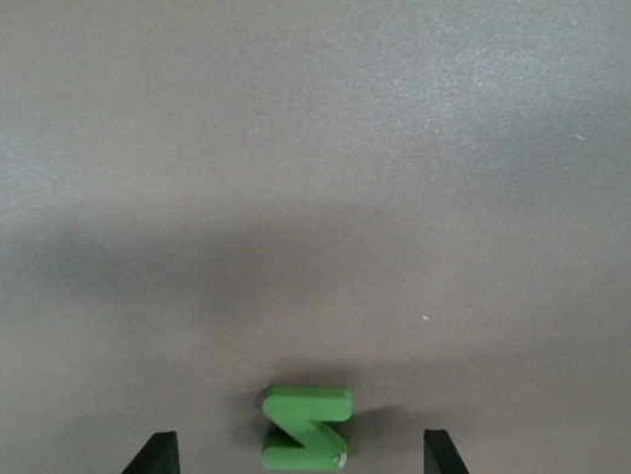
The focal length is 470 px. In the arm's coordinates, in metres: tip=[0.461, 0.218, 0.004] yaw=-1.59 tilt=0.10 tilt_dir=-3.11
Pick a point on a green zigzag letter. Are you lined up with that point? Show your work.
Green zigzag letter: at (306, 423)
Going straight down, the gripper lands at: (301, 436)
Offset right in the image ≈ 0.002 m
Offset up in the image ≈ 0.006 m
Image right, in the arm's axes = (cos(yaw), sin(yaw)) = (cos(-1.59), sin(-1.59)) = (-0.019, -1.000)
Image up, in the arm's axes = (-sin(yaw), cos(yaw)) = (1.000, -0.019)
Move = offset right × image right + offset up × image up = 0.002 × (-0.019, -1.000) + 0.006 × (1.000, -0.019) = (0.006, -0.002) m
New position = tip + move = (0.461, 0.218) + (0.006, -0.002) = (0.467, 0.216) m
Length of the move = √(0.006² + (-0.002)²) = 0.006 m
Lined up (within 0.02 m)? 0.006 < 0.02, so yes
